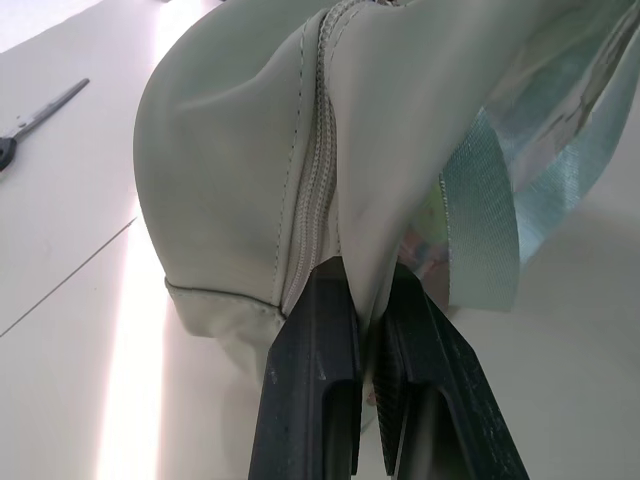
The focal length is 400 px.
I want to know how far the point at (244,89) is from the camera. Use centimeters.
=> Around 9.6 centimeters
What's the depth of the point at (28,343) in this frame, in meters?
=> Around 0.236 meters
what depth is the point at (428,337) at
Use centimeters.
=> Around 6.5 centimeters
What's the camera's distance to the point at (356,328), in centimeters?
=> Around 6.7 centimeters
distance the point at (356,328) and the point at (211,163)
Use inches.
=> Around 2.5 inches
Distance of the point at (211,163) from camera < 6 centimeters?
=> No
